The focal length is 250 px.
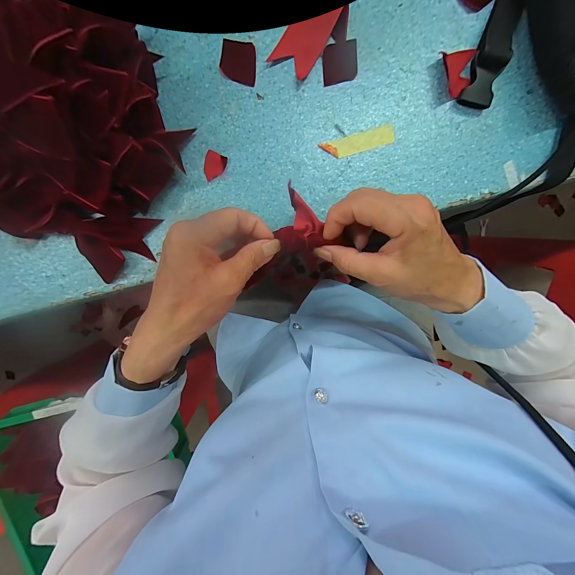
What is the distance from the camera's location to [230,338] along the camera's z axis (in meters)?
0.408

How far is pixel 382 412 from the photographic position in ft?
0.558

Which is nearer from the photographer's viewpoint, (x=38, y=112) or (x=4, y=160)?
(x=38, y=112)

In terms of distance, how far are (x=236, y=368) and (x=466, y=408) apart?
1.031 ft

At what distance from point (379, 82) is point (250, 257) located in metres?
0.214

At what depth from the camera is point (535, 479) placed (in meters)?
0.131

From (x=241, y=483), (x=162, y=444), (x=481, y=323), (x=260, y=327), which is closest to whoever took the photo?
(x=241, y=483)

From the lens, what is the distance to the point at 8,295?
27.2cm

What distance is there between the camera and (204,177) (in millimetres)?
256

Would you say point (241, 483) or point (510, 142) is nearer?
point (241, 483)

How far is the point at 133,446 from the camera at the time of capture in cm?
20.6

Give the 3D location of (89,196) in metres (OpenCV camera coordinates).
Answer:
(-0.167, -0.076, 0.213)

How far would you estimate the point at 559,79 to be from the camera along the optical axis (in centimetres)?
22.0

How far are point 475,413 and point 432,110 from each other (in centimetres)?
26.6

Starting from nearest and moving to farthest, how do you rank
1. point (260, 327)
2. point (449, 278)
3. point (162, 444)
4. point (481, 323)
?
point (449, 278) → point (481, 323) → point (162, 444) → point (260, 327)

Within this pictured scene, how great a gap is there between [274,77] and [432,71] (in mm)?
151

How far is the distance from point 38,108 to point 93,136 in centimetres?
3.2

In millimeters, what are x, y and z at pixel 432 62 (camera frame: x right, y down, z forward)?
(137, -213, 239)

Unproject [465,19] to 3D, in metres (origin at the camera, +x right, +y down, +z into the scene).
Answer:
(0.165, -0.248, 0.234)

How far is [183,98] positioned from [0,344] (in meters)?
1.401

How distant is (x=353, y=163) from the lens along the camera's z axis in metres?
0.252

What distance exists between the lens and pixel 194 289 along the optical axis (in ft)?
0.549

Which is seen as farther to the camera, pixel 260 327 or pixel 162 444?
pixel 260 327
